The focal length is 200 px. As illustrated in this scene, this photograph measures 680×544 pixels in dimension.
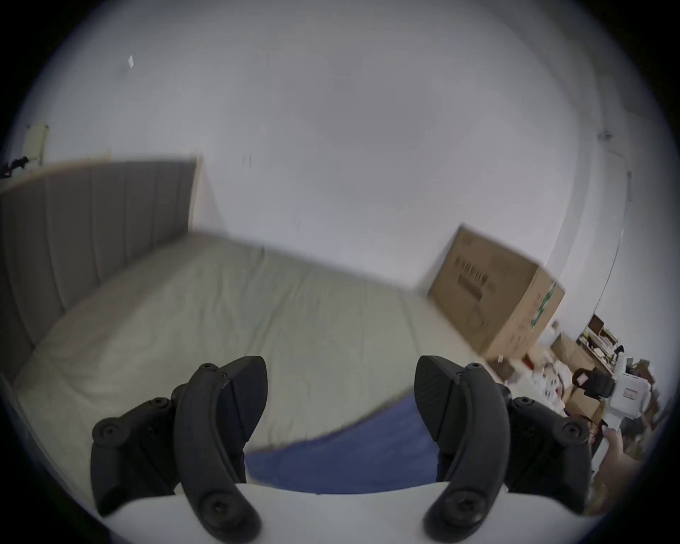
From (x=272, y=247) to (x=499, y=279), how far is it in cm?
115.8

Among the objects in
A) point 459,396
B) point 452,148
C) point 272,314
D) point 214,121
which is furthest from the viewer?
point 452,148

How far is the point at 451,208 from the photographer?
1053 millimetres

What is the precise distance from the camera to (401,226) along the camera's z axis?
1076 mm

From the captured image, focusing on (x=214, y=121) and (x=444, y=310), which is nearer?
(x=214, y=121)

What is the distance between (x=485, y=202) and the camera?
1050 mm

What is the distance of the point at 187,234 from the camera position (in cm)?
83.9

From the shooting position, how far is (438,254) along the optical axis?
1176 millimetres

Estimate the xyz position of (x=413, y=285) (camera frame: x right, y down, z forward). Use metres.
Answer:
(0.477, 0.081, 1.248)

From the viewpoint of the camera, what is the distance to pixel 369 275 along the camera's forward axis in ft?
3.860

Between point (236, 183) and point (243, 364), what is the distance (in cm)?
104.9

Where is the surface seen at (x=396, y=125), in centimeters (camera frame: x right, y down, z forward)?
(29.1, -75.5, 82.9)

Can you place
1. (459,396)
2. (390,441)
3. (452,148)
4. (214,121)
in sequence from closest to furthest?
(459,396) → (390,441) → (214,121) → (452,148)

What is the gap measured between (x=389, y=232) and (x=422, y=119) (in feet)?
2.198

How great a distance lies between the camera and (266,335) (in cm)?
49.9

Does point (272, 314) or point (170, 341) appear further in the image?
point (272, 314)

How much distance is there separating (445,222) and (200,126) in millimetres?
1496

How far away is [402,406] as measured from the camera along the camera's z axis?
419mm

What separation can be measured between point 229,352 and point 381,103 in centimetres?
120.1

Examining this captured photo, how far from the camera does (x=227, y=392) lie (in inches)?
2.53

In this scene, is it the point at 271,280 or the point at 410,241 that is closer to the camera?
the point at 271,280

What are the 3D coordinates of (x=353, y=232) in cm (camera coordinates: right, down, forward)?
(7.2, -21.7, 105.9)

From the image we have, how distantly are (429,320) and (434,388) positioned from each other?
3.141ft
